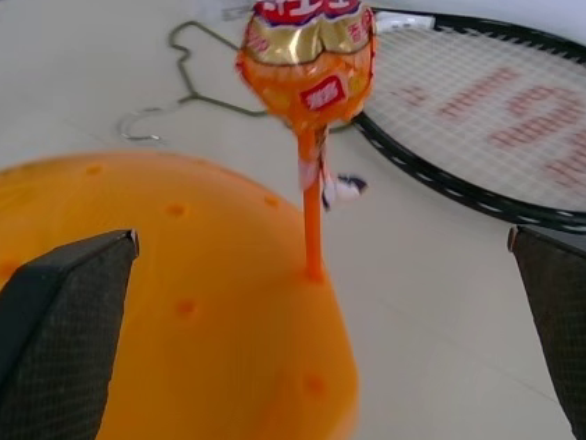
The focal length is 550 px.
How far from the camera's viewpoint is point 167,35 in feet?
2.063

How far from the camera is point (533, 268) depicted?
0.097 metres

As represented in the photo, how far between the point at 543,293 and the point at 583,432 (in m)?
0.023

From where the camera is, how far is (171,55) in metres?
0.599

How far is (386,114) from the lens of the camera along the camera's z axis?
49.7cm

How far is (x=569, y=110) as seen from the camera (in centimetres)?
48.4

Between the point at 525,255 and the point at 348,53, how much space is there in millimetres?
56

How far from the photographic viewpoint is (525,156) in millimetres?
444

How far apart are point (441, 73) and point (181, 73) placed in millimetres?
267

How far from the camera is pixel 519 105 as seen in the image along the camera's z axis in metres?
0.494

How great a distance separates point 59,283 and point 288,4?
0.260 feet

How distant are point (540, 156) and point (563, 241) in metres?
0.392

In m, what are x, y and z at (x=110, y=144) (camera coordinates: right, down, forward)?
(-0.167, -0.070, 0.503)

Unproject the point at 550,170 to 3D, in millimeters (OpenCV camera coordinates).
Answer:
(204, -39, 431)

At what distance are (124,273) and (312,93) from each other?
56 mm

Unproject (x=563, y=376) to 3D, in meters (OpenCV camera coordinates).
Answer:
(0.043, 0.025, 0.087)

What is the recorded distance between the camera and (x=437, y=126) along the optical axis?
18.92 inches

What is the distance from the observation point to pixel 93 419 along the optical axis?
0.266 ft
